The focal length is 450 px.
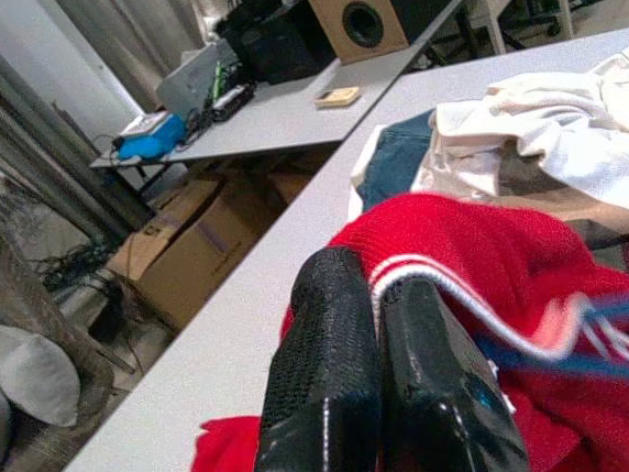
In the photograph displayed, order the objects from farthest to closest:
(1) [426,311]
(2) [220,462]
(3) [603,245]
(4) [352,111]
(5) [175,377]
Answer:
(4) [352,111]
(5) [175,377]
(2) [220,462]
(3) [603,245]
(1) [426,311]

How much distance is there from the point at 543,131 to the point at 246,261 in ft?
1.584

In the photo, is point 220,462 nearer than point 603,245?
No

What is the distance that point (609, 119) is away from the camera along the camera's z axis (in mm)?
345

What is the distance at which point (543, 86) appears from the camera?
38.8cm

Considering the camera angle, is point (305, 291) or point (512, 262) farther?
point (512, 262)

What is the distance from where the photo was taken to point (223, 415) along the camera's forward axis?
1.607 feet

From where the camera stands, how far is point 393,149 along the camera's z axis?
1.568 feet

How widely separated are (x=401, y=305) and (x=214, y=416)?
0.482 meters

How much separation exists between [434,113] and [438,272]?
0.313m

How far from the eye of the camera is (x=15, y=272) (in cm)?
111.3

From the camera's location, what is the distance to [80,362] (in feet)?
3.978

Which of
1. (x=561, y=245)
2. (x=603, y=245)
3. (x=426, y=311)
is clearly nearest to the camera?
(x=426, y=311)

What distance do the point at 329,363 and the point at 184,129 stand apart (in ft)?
4.964

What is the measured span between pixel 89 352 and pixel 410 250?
4.405ft

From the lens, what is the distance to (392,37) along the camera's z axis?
39.97 inches

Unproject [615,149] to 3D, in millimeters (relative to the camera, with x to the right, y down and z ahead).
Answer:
(218, -63, 315)

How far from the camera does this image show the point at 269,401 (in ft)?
0.202

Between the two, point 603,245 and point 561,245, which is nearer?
point 561,245

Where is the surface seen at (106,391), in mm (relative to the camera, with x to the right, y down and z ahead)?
(-574, 428, 1242)

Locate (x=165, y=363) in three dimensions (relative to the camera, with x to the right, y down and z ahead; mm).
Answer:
(-207, 178, 626)

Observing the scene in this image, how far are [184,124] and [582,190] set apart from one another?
1361mm

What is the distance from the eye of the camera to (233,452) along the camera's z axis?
393 mm
